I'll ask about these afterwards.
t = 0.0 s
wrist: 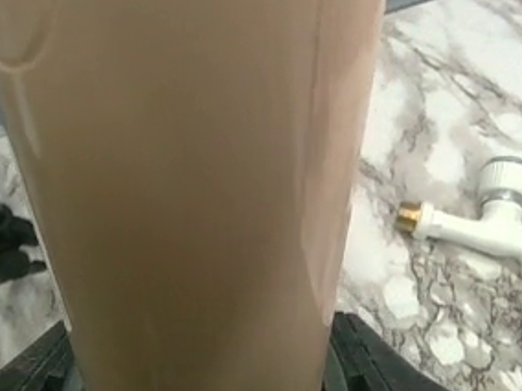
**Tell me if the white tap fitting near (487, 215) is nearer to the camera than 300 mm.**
No

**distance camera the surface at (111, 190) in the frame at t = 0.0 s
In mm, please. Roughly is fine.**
About 65 mm

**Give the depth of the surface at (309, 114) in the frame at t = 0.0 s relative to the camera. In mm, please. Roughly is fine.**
About 66 mm

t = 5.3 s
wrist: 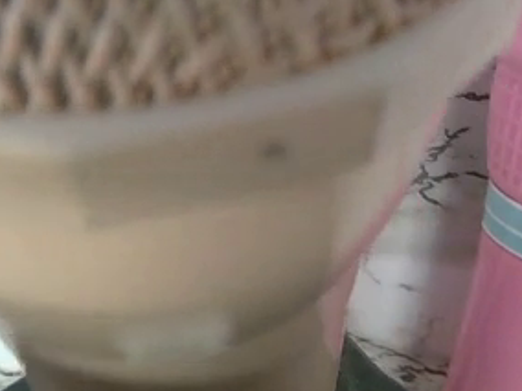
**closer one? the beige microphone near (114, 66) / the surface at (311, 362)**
The beige microphone near (114, 66)

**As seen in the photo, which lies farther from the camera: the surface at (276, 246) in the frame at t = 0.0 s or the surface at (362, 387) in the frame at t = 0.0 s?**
The surface at (362, 387) in the frame at t = 0.0 s

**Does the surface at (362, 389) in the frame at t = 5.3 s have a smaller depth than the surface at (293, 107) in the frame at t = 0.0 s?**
No

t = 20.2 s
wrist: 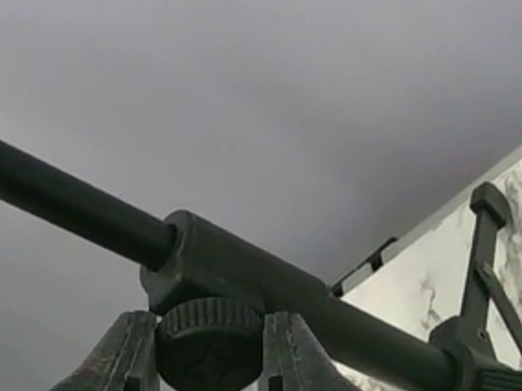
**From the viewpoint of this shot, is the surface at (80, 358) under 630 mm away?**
Yes

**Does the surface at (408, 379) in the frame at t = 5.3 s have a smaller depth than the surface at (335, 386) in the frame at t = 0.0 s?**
No

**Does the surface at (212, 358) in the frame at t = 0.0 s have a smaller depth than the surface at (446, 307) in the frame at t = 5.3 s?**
Yes

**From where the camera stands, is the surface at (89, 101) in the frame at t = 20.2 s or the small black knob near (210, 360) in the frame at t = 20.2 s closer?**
The small black knob near (210, 360) in the frame at t = 20.2 s

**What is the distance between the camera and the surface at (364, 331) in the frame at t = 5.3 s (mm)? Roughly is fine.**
About 165 mm

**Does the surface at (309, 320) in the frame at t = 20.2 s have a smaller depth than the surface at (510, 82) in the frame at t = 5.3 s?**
No

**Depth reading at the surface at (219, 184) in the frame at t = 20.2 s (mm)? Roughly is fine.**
About 368 mm

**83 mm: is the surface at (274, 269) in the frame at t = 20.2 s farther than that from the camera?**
Yes

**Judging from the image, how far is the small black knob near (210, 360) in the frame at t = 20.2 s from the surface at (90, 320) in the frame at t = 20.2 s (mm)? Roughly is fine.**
About 321 mm

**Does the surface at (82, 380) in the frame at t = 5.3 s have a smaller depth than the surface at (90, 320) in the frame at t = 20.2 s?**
Yes

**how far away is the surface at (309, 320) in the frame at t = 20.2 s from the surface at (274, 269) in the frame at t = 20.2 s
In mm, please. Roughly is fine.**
About 14 mm

